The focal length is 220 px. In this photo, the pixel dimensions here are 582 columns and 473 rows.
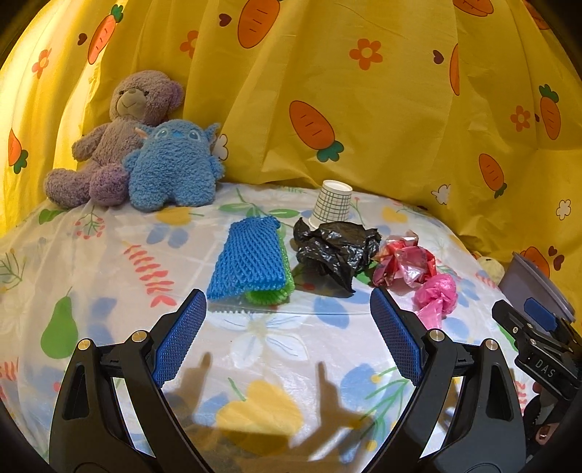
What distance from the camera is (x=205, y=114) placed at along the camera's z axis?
1.352ft

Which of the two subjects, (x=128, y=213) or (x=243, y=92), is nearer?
(x=128, y=213)

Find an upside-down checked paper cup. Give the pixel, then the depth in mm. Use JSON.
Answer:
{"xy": [332, 200], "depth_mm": 350}

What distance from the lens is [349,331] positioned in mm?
205

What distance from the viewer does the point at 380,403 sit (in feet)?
0.43

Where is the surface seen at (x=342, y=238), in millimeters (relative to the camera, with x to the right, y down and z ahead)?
(62, 8, 248)

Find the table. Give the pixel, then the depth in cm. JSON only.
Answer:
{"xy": [108, 254], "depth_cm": 22.3}

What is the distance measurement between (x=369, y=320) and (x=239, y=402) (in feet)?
0.53

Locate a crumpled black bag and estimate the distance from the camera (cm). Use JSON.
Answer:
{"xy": [336, 251], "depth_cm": 24.2}

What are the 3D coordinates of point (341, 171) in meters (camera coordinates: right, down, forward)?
(0.128, -0.144, 0.508)

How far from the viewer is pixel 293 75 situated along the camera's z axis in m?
0.38

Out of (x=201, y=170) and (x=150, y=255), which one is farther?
(x=201, y=170)

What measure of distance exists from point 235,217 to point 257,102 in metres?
0.21

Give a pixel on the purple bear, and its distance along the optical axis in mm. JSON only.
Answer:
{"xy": [123, 134], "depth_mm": 359}

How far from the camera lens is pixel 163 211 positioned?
13.45 inches

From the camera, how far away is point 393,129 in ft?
1.31

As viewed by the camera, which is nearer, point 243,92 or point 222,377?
point 222,377

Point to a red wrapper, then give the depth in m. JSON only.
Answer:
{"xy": [403, 259], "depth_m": 0.246}

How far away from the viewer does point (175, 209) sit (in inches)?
13.79

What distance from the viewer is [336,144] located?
0.49 m

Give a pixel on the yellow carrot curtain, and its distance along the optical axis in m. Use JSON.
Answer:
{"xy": [363, 127], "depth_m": 0.435}

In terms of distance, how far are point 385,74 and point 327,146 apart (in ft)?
0.73

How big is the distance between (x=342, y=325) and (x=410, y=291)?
128 mm
